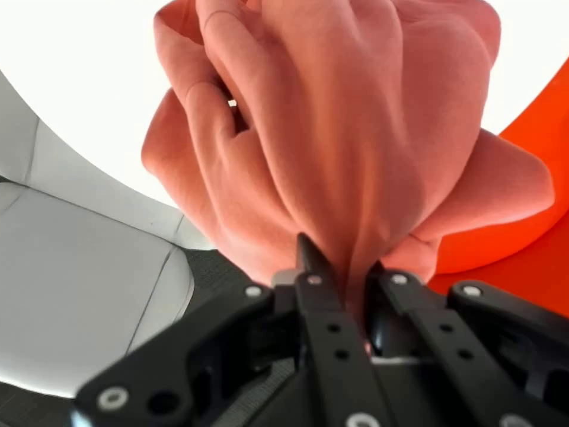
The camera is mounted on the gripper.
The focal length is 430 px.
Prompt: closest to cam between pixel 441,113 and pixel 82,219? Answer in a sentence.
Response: Between pixel 441,113 and pixel 82,219, the one that comes first in depth is pixel 441,113.

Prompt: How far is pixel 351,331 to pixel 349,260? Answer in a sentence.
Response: The distance from pixel 351,331 to pixel 349,260 is 56mm.

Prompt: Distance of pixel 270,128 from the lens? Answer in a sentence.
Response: From the viewpoint of this photo, pixel 270,128 is 164mm away.

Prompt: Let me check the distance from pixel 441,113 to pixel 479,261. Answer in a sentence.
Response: The segment joining pixel 441,113 and pixel 479,261 has a length of 1170mm.

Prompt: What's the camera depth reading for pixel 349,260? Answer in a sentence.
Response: Pixel 349,260 lies at roughly 152mm from the camera.

